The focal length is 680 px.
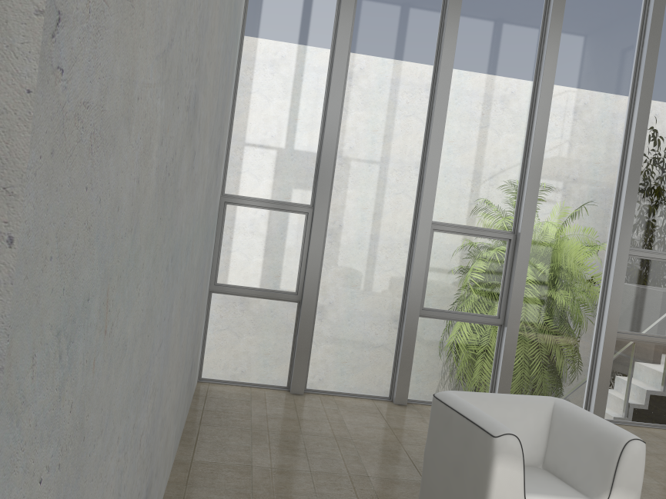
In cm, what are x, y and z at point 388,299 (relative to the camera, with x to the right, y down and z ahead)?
(49, 44, 603)

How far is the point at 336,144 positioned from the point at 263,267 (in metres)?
1.22

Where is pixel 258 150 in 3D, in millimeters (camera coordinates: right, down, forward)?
(-638, -848, 5814)

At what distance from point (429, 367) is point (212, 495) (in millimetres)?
2927

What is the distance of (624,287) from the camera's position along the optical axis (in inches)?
248

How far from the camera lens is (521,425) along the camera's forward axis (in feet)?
11.9

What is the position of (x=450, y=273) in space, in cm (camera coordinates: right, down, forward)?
(105, 21, 609)

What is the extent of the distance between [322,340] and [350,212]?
115cm

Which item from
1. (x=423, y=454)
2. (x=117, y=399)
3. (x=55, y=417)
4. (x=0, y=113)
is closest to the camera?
(x=0, y=113)

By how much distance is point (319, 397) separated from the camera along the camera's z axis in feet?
19.3

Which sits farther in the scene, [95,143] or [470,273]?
[470,273]

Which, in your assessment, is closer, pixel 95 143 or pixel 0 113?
pixel 0 113

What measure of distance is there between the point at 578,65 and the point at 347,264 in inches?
107

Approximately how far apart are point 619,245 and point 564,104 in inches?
53.1

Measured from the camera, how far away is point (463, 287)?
6109 millimetres

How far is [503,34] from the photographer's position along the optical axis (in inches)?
237

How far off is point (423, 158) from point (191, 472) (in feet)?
11.0

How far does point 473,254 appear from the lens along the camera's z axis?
6102 mm

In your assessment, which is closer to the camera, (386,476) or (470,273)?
(386,476)

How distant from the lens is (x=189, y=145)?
253 cm

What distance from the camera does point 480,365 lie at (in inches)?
243

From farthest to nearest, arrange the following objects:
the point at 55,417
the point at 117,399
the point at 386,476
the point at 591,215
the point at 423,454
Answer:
the point at 591,215 → the point at 423,454 → the point at 386,476 → the point at 117,399 → the point at 55,417

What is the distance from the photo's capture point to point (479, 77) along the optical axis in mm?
6012
